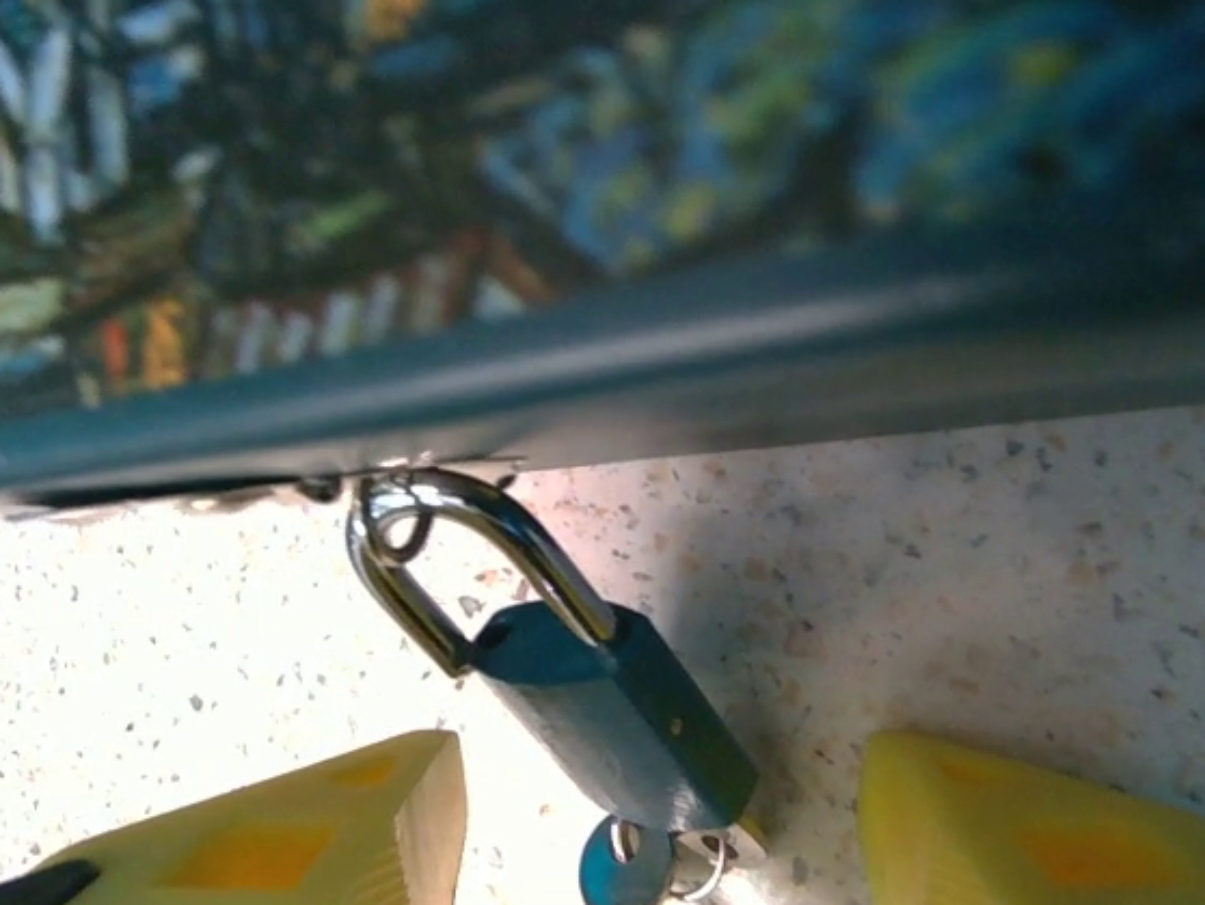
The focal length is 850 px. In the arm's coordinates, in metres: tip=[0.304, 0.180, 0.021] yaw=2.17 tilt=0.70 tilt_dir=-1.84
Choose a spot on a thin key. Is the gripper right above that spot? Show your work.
Thin key: at (629, 860)
Going straight down, the gripper lands at: (661, 771)
Error right in the image ≈ -0.008 m
Error up in the image ≈ -0.013 m
Image right, in the arm's axes = (cos(yaw), sin(yaw)) = (cos(2.17), sin(2.17)) = (-0.564, 0.826)
Image up, in the arm's axes = (-sin(yaw), cos(yaw)) = (-0.826, -0.564)
Move = error right * image right + error up * image up = -0.008 * (-0.564, 0.826) + (-0.013) * (-0.826, -0.564) = (0.015, 0.001) m
New position = tip + move = (0.304, 0.180) + (0.015, 0.001) = (0.319, 0.181) m
Length of the move = sqrt(0.015^2 + 0.001^2) = 0.015 m
Lined up (within 0.02 m)? 0.015 < 0.02, so yes
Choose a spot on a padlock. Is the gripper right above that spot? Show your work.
Padlock: at (581, 666)
Going straight down, the gripper lands at: (661, 771)
Error right in the image ≈ 0.000 m
Error up in the image ≈ 0.014 m
Image right, in the arm's axes = (cos(yaw), sin(yaw)) = (cos(2.17), sin(2.17)) = (-0.564, 0.826)
Image up, in the arm's axes = (-sin(yaw), cos(yaw)) = (-0.826, -0.564)
Move = error right * image right + error up * image up = 0.000 * (-0.564, 0.826) + 0.014 * (-0.826, -0.564) = (-0.012, -0.008) m
New position = tip + move = (0.304, 0.180) + (-0.012, -0.008) = (0.292, 0.172) m
Length of the move = sqrt((-0.012)^2 + (-0.008)^2) = 0.014 m
Lined up (within 0.02 m)? 0.014 < 0.02, so yes
